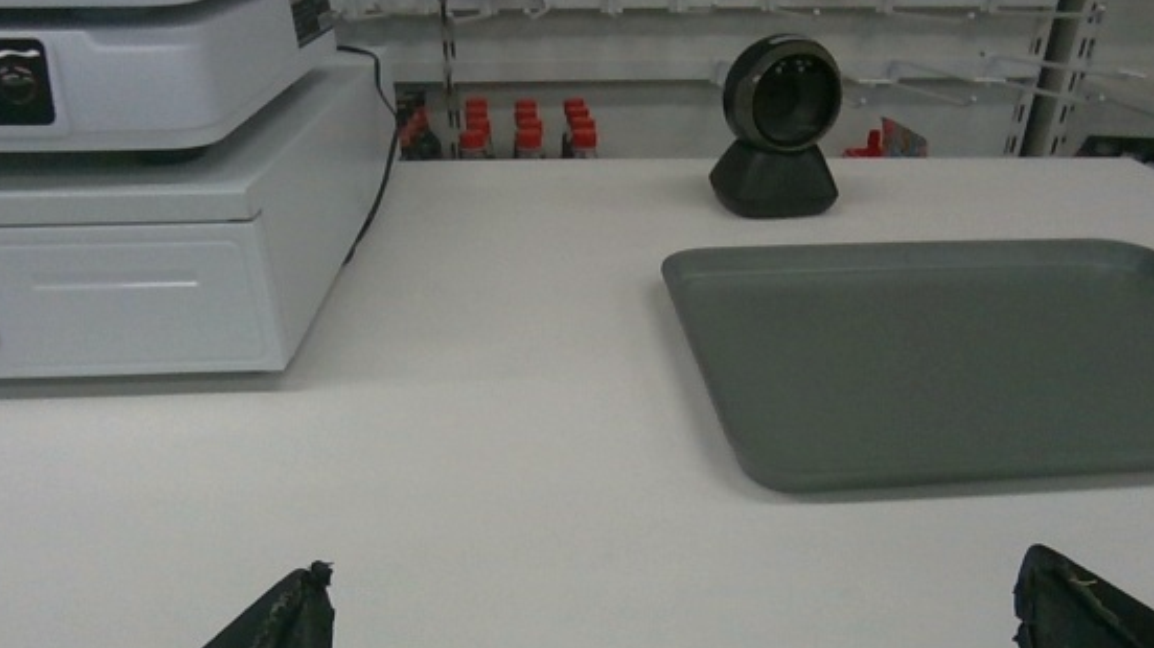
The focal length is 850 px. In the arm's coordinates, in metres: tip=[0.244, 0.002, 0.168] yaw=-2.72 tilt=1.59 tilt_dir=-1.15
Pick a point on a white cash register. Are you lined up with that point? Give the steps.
White cash register: at (113, 174)
Where the gripper would land if lowered straight down: below the picture
Gap right in the picture ≈ -0.243 m
Gap up in the picture ≈ 0.343 m
Picture right, in the arm's axes = (cos(yaw), sin(yaw)) = (cos(-2.72), sin(-2.72)) = (-0.912, -0.409)
Picture up, in the arm's axes = (-sin(yaw), cos(yaw)) = (0.409, -0.912)
Move = gap right · picture right + gap up · picture up = -0.243 · (-0.912, -0.409) + 0.343 · (0.409, -0.912) = (0.362, -0.213) m
Goal = tip + move = (0.244, 0.002) + (0.362, -0.213) = (0.606, -0.211) m
Length of the move = √(0.362² + (-0.213)²) = 0.420 m
Lined up (within 0.02 m)? 0.420 ≥ 0.02, so no
